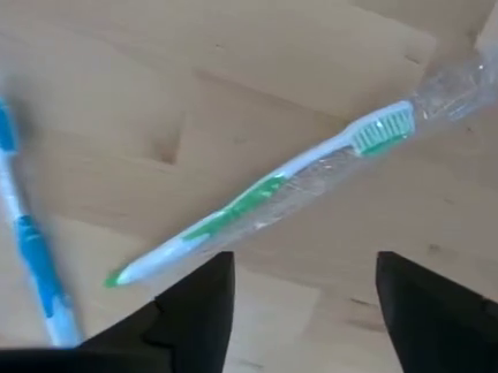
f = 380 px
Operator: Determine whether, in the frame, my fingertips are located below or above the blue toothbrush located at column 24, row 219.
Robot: below
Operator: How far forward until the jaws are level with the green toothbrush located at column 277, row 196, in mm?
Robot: 84
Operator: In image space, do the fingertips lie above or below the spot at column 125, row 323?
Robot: above
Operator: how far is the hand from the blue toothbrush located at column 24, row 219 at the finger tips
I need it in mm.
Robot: 166
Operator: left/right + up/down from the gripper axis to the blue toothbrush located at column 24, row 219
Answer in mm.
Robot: left by 142, down by 20
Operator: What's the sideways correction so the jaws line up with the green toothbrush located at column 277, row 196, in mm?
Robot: left by 10
